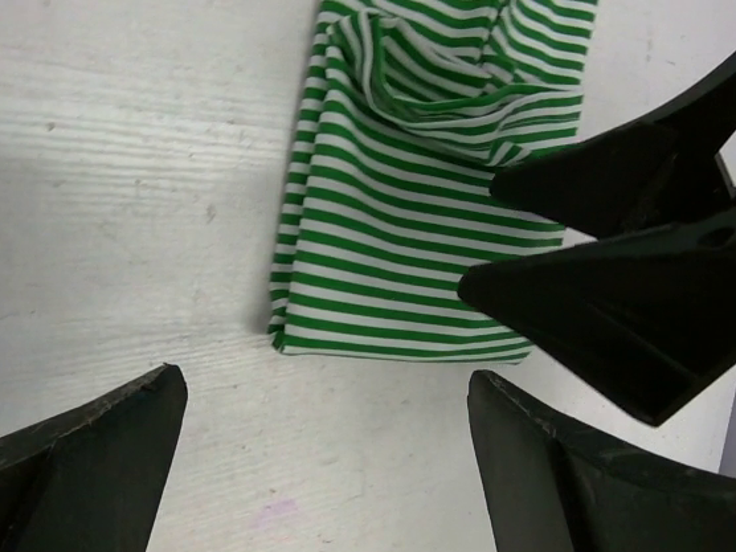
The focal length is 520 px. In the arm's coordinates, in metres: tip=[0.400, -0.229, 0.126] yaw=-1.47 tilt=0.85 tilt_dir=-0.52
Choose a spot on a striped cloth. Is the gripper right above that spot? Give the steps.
Striped cloth: at (429, 93)
Spot straight below the gripper: (198, 313)
Offset right in the image ≈ 0.120 m
Offset up in the image ≈ 0.105 m
Image right, in the arm's axes = (cos(yaw), sin(yaw)) = (cos(-1.47), sin(-1.47)) = (0.101, -0.995)
Image up, in the arm's axes = (-sin(yaw), cos(yaw)) = (0.995, 0.101)
Move = offset right * image right + offset up * image up = 0.120 * (0.101, -0.995) + 0.105 * (0.995, 0.101) = (0.117, -0.109) m
New position = tip + move = (0.400, -0.229) + (0.117, -0.109) = (0.517, -0.338) m
Distance to move = sqrt(0.117^2 + (-0.109)^2) = 0.160 m
Lined up (within 0.02 m)? 0.160 >= 0.02, so no
